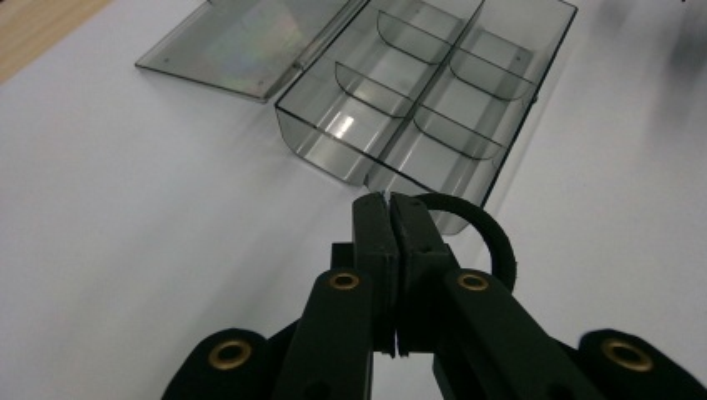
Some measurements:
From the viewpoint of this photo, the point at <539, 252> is 8.8 in away.
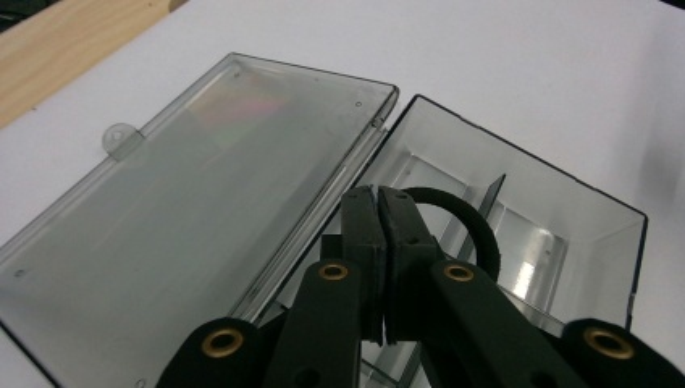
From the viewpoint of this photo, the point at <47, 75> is 9.5 in away.
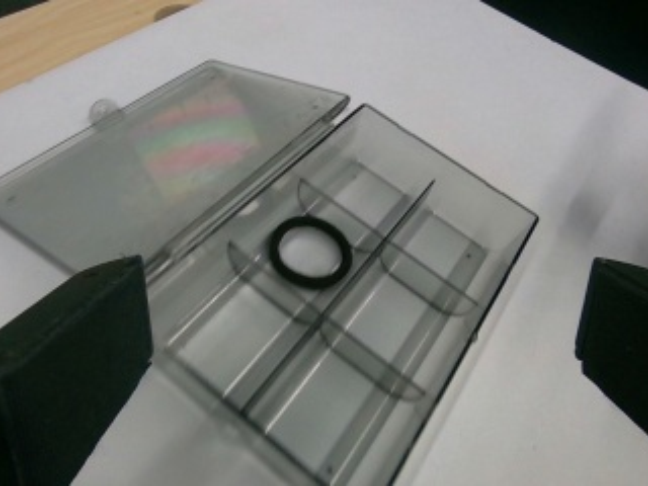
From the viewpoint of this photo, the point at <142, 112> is 11.4 in away.
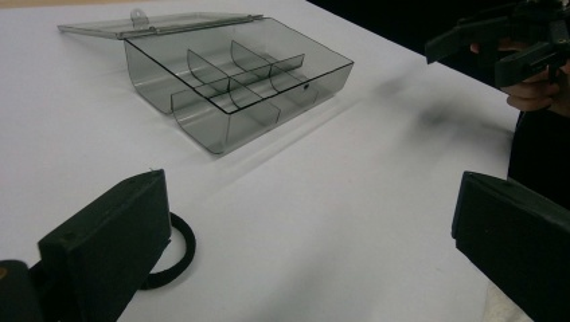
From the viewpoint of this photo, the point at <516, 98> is 12.2 in away.
